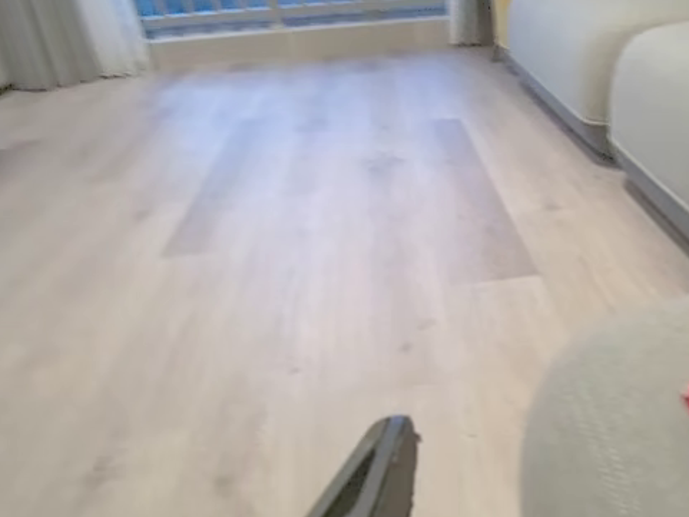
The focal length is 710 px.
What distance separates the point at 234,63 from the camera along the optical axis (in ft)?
12.76

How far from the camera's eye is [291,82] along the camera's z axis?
3268 mm

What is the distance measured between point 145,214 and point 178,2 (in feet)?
7.93

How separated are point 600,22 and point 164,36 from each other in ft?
9.26

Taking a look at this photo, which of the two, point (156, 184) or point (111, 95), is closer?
point (156, 184)

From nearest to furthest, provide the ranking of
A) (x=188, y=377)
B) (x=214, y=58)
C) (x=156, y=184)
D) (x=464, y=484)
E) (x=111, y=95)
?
1. (x=464, y=484)
2. (x=188, y=377)
3. (x=156, y=184)
4. (x=111, y=95)
5. (x=214, y=58)

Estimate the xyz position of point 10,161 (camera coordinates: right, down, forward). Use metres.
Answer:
(-1.003, -0.292, 2.612)

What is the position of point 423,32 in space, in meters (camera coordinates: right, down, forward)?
(0.415, -1.169, 3.845)

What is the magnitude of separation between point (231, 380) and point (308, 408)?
0.535ft

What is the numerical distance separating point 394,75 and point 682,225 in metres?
2.13

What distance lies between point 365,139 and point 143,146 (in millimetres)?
723

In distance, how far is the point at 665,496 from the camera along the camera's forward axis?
1.004 ft

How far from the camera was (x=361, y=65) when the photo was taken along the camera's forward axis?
3.49m

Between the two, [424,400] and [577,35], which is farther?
[577,35]

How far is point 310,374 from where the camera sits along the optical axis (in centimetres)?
114.5

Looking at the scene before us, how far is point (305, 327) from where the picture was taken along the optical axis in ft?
4.23

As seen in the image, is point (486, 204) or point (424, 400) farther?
point (486, 204)

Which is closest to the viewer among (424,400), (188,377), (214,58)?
(424,400)

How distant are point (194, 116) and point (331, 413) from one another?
6.689ft

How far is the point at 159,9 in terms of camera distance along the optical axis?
4052mm

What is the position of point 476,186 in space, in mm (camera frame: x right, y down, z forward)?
(326, -179, 1797)

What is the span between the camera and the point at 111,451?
106.2 centimetres

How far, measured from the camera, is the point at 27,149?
107.57 inches
